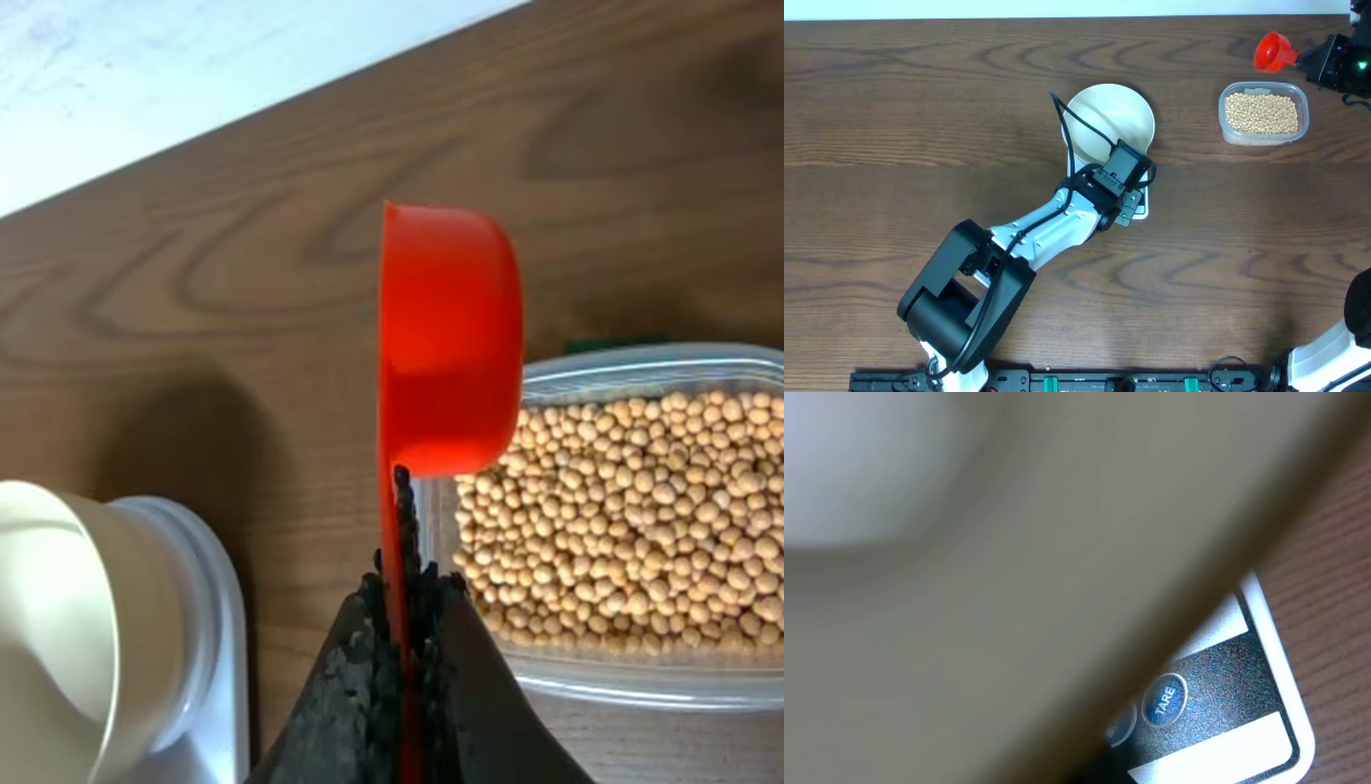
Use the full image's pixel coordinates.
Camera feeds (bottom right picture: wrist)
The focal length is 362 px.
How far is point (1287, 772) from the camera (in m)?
0.097
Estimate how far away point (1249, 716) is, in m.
0.095
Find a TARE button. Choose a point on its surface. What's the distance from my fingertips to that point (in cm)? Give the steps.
Where the fingertips would meet: at (1052, 718), depth ≈ 9.5 cm
TARE button: at (1164, 700), depth ≈ 9.4 cm
Ahead = object depth - fingertip depth = 9.4 - 9.5 = -0.1 cm
Right of the fingertips ≈ 3.0 cm
Down from the fingertips ≈ -0.5 cm
Straight-line distance = √(ahead² + right² + down²) = √((-0.1)² + 3.0² + (-0.5)²) = 3.0 cm
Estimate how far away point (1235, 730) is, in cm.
9.6
